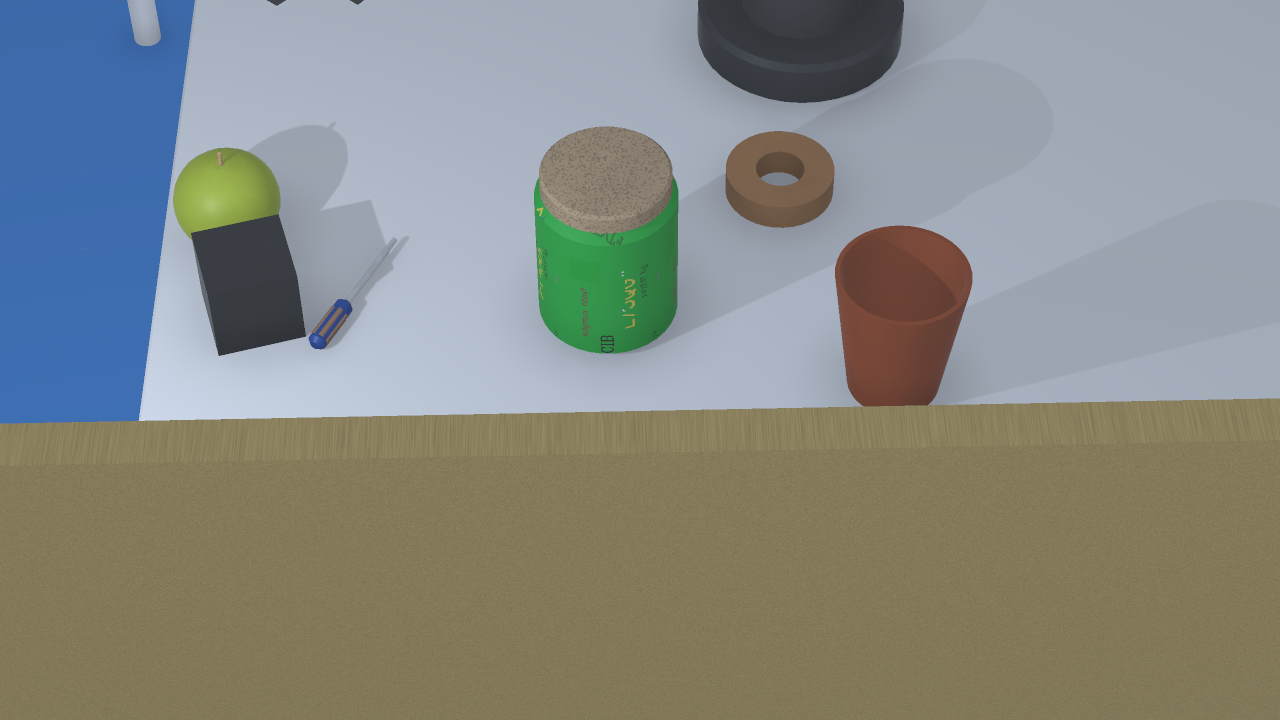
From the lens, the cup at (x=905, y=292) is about 1.64 meters away.
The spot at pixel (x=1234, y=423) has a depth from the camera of 0.98 meters.
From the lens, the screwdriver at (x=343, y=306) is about 1.68 meters away.
